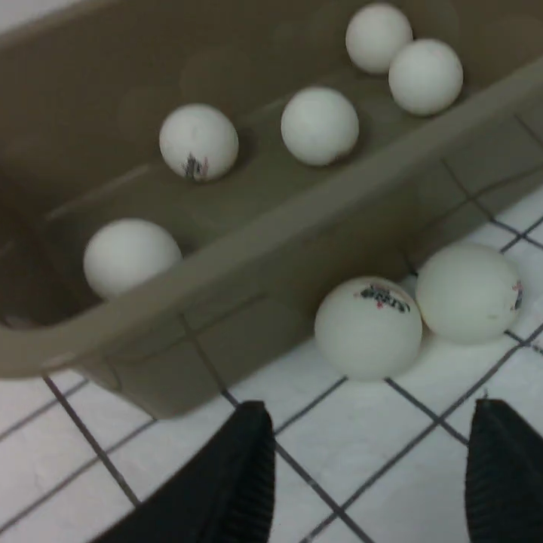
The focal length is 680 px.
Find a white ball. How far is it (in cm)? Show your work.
Position in the image: (368, 315)
Endpoints: (314, 329), (421, 329)
Apparent size = 421 − 314 = 107 px
Actual size ≈ 4.4 cm
Distance from the camera = focal length × actual size ÷ apparent size = 680 × 4.4 ÷ 107 = 28.0 cm
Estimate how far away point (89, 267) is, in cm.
31.6
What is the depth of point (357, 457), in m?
0.26
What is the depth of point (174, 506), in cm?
8.1
